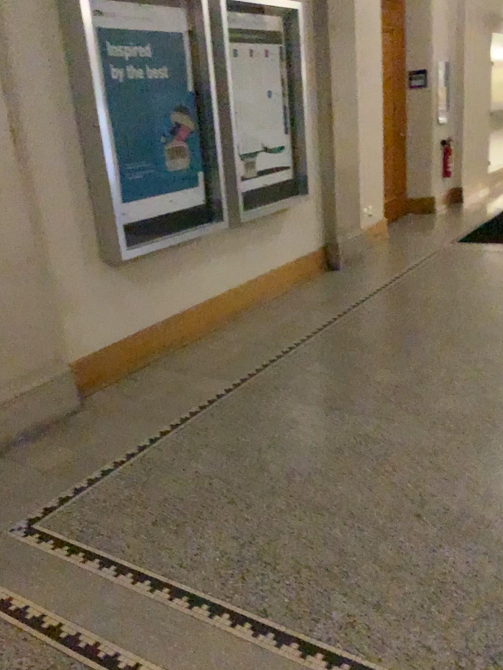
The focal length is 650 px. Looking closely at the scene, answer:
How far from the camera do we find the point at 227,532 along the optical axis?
2391mm

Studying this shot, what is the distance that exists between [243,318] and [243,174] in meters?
1.07

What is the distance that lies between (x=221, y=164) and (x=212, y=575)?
10.1ft

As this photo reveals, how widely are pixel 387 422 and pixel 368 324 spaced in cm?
148

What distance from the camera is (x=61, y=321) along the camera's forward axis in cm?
357

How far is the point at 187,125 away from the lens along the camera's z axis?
423cm

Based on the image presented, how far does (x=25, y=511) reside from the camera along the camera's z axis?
8.59 feet

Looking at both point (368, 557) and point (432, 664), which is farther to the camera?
point (368, 557)

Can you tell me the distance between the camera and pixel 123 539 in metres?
2.39

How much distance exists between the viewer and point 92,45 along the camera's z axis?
3.40m

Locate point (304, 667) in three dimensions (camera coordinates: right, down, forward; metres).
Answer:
(0.14, 0.91, 1.77)

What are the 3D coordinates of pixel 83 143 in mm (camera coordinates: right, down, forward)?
(-918, -1046, 3541)

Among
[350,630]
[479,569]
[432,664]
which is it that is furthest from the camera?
[479,569]

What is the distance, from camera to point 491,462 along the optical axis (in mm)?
2700

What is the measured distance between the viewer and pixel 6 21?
121 inches

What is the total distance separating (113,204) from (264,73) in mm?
2013

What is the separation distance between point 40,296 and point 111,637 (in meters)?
1.91

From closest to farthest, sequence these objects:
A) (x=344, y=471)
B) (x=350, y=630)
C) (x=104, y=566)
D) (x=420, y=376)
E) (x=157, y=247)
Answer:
(x=350, y=630) → (x=104, y=566) → (x=344, y=471) → (x=420, y=376) → (x=157, y=247)

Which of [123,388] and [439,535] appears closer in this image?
[439,535]

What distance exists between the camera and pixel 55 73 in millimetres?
3404

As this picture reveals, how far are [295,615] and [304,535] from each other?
40cm

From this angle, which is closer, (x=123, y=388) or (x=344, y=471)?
(x=344, y=471)

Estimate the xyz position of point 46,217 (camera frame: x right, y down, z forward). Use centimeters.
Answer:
(-107, -62, 339)
